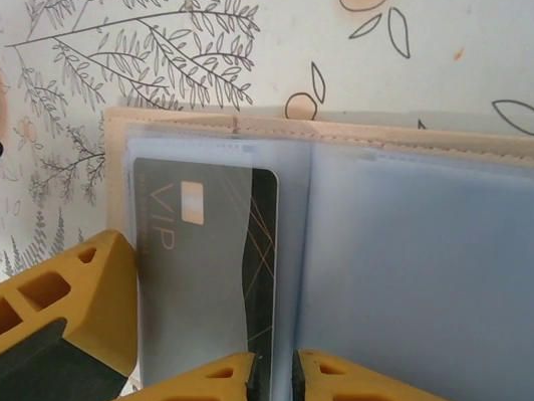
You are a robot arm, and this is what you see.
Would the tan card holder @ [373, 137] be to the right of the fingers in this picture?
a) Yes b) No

a

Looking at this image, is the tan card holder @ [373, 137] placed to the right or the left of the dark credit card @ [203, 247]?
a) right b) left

a

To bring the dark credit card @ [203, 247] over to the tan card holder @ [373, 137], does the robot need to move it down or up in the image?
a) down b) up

b

